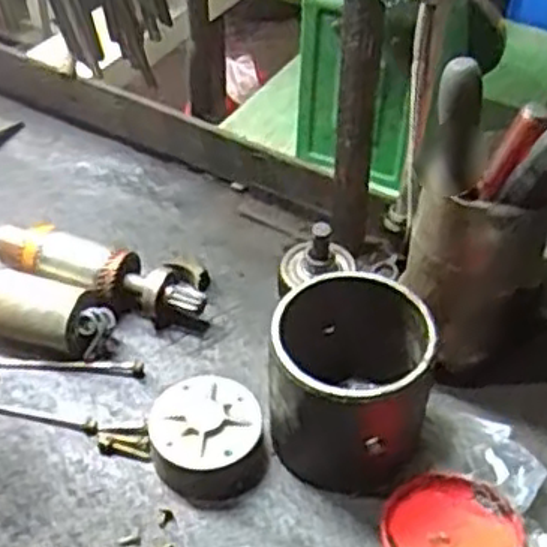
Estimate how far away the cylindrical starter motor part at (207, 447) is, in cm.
62.3
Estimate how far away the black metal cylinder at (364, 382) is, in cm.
61.7
